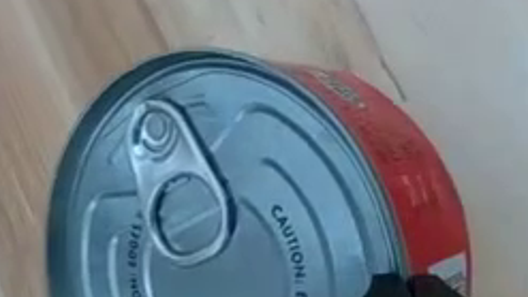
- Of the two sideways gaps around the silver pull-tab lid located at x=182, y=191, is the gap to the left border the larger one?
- No.
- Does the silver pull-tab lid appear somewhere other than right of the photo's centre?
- Yes.
